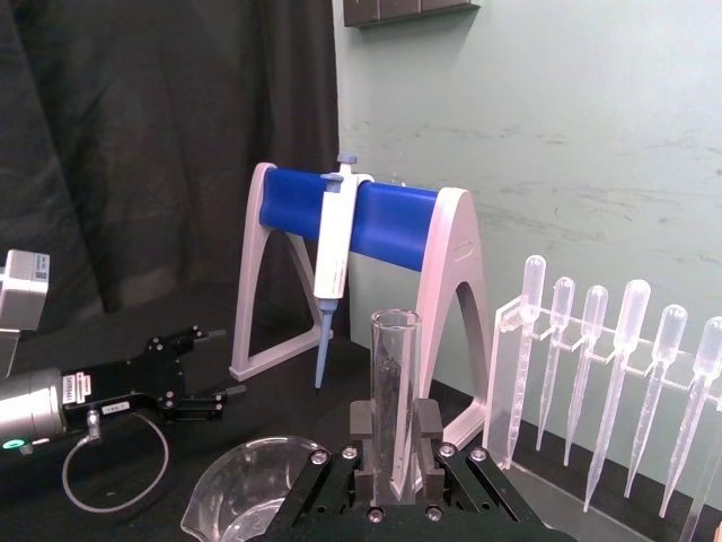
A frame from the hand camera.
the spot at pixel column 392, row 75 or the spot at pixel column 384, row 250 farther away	The spot at pixel column 392, row 75
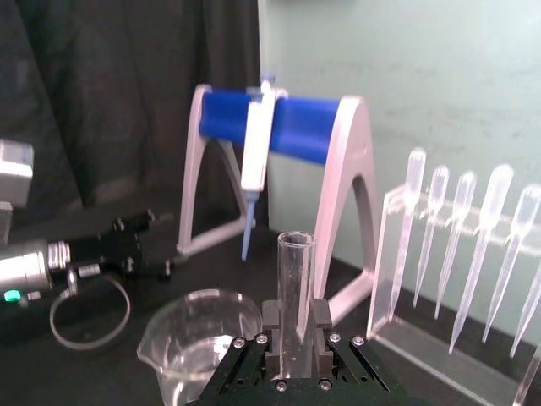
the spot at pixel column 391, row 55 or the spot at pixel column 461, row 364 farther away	The spot at pixel column 391, row 55
